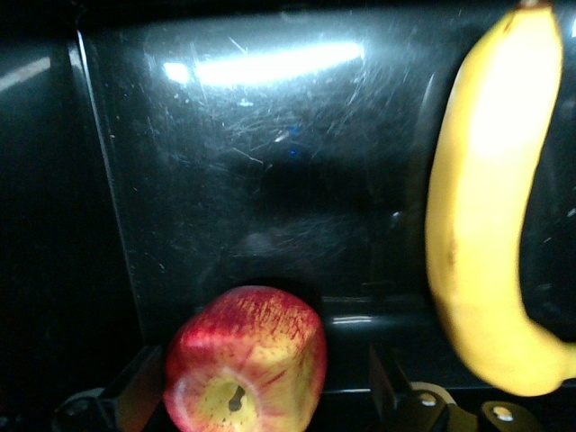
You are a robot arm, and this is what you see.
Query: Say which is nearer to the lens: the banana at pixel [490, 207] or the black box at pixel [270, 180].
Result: Should be the banana.
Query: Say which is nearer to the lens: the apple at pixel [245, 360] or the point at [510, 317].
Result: Should be the apple at pixel [245, 360].
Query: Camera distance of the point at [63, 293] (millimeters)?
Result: I'd estimate 152 millimeters.
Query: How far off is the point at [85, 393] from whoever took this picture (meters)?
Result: Roughly 0.155 meters.
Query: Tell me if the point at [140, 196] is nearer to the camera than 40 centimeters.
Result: yep
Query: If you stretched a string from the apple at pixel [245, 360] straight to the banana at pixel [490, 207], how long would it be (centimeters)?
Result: Best guess: 12.3 centimeters.
